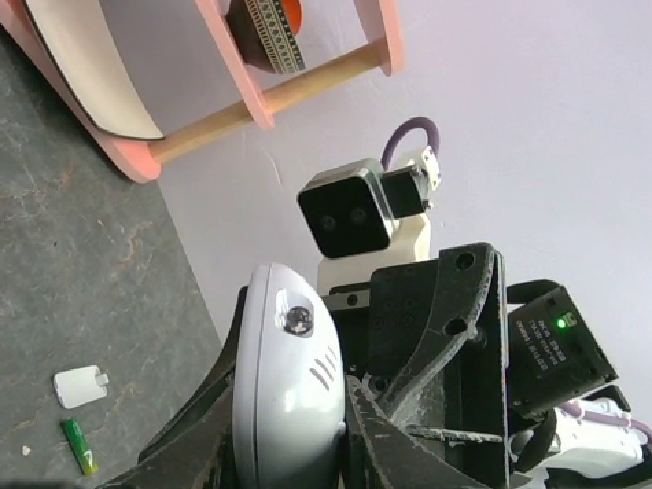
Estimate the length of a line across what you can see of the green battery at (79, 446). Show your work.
Actual size ≈ 4.3 cm
Endpoints: (67, 419), (92, 472)
Size in pixels = √((92 − 67)² + (472 − 419)²) = 59 px
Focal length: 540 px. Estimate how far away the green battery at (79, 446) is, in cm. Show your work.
Distance from the camera = focal length × actual size ÷ size in pixels = 540 × 4.3 ÷ 59 = 39.4 cm
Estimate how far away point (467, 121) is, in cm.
76.2
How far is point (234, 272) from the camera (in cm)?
82.0
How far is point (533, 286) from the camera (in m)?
0.295
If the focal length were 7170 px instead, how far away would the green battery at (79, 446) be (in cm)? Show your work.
Distance from the camera = focal length × actual size ÷ size in pixels = 7170 × 4.3 ÷ 59 = 522.6 cm
